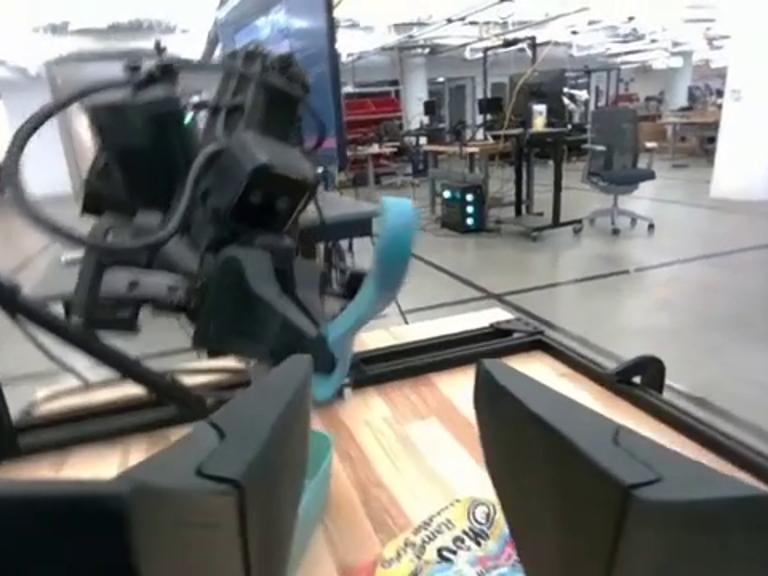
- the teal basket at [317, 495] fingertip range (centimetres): 37
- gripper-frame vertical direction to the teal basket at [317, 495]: down
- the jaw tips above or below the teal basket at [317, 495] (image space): above
